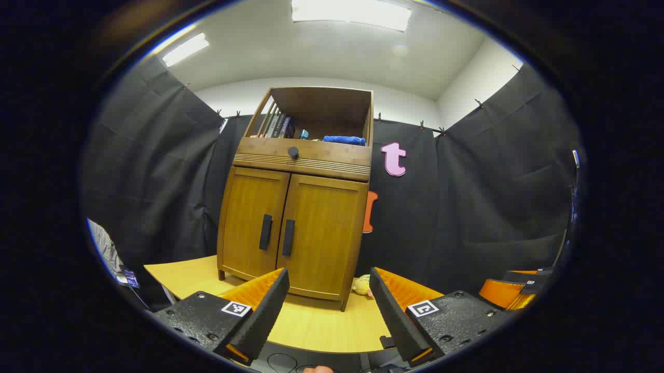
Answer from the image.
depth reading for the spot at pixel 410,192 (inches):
40.7
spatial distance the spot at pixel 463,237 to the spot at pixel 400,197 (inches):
20.6
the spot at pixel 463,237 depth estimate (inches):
27.1
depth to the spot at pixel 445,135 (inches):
37.6
